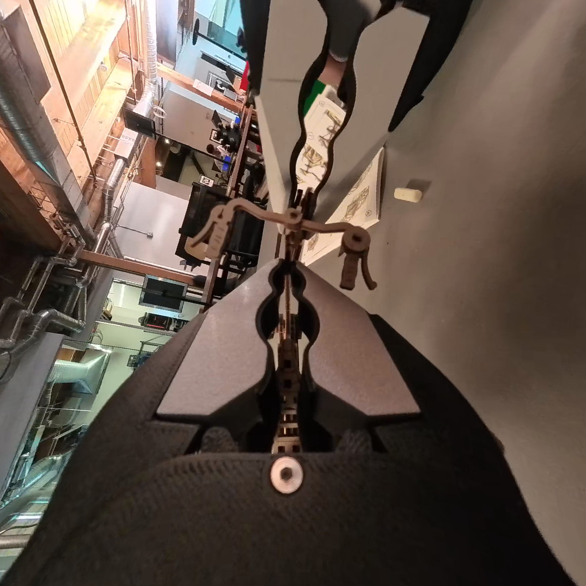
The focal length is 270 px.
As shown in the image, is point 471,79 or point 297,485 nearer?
point 297,485

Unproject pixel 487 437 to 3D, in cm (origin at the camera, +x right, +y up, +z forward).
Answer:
(4.3, -3.2, 6.1)

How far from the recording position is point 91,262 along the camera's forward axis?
14.872 ft

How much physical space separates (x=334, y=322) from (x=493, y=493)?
5.5 cm

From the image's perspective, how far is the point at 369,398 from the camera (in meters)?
0.068

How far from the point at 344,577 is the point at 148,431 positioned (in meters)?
0.046

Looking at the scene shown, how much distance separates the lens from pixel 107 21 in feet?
14.834

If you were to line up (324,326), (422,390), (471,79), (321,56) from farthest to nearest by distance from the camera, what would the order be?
1. (471,79)
2. (321,56)
3. (324,326)
4. (422,390)

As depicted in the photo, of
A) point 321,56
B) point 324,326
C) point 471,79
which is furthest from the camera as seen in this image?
point 471,79

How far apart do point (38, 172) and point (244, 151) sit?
2.463 meters

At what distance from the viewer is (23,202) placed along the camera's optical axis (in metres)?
3.186

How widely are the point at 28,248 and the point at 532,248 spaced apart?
585.2 cm

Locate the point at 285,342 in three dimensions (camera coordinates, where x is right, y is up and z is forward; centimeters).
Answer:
(-0.3, -2.0, 10.8)

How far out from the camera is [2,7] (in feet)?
6.665

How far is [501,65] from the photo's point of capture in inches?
7.18

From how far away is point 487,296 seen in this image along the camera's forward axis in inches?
6.06

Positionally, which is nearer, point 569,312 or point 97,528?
point 97,528

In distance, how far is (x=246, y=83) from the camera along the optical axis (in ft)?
12.910

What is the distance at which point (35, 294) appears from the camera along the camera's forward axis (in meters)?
3.962

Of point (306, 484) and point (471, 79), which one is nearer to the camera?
point (306, 484)

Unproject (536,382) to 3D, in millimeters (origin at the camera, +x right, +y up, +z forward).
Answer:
(111, -40, 125)

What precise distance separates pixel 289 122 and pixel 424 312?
5.80 inches

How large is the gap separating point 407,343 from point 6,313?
5.458 meters
